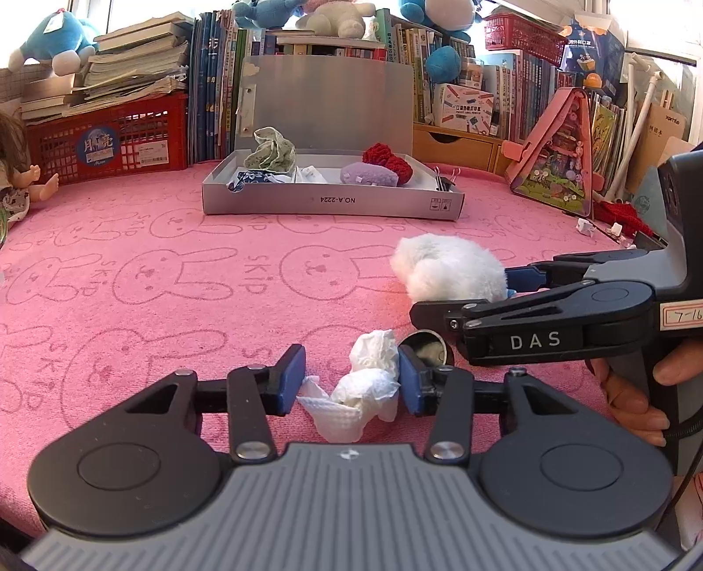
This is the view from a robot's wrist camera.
### Locate the pink bunny-print mat with one point. Write not visible for anything that's not in the picture.
175,272

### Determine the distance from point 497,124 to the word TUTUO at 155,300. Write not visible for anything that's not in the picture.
not visible

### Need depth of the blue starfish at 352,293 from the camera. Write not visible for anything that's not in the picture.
not visible

### Which is closer: the crumpled white tissue at 371,382, point 201,341? Write not visible for anything that's not in the picture.
The crumpled white tissue at 371,382.

